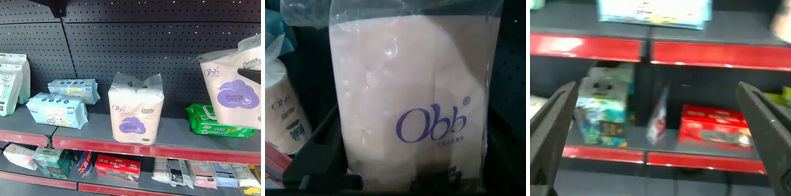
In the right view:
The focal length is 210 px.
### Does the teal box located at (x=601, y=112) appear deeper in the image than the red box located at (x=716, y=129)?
No.

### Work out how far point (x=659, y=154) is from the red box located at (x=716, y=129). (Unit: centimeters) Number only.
19.4

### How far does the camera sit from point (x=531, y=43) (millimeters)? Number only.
372

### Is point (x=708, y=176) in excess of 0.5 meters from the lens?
Yes.

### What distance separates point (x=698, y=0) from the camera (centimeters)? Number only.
37.0

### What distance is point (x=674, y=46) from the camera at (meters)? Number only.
0.380

